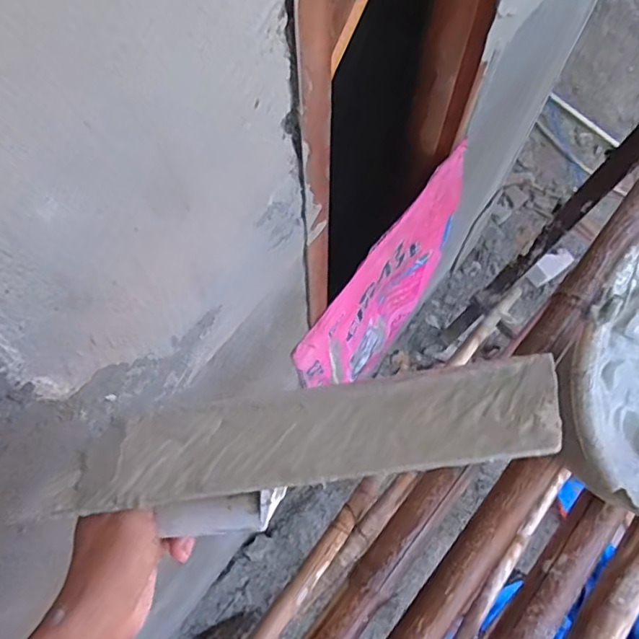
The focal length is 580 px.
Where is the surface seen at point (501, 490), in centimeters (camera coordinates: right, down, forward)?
(19.4, 18.2, 61.4)

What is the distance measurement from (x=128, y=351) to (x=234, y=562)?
1.754m

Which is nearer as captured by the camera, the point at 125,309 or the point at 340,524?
the point at 125,309

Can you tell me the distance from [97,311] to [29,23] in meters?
0.217

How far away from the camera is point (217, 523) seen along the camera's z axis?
0.339 metres

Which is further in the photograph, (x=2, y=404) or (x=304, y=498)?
(x=304, y=498)

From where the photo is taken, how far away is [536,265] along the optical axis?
1.605 m

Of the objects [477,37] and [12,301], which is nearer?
[12,301]

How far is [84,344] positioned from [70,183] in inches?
5.95

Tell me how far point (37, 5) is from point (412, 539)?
0.544 metres

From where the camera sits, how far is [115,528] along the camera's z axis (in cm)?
33.4

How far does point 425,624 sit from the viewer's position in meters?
0.563

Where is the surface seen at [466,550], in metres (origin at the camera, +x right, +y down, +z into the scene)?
(0.150, 0.235, 0.586)

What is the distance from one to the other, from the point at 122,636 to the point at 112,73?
31.6 cm

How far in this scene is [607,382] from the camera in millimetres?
502

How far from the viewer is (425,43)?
0.915 metres

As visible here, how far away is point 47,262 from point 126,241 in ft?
0.212

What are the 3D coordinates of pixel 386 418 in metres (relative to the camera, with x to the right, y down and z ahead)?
(0.033, 0.049, 0.285)

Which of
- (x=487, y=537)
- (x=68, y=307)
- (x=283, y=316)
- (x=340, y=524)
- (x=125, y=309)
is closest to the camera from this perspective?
(x=68, y=307)

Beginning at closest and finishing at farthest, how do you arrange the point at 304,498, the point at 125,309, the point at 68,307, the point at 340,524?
the point at 68,307
the point at 125,309
the point at 340,524
the point at 304,498

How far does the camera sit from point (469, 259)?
2.435m

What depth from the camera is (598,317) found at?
45.1 centimetres

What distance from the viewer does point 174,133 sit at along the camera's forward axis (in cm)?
37.4
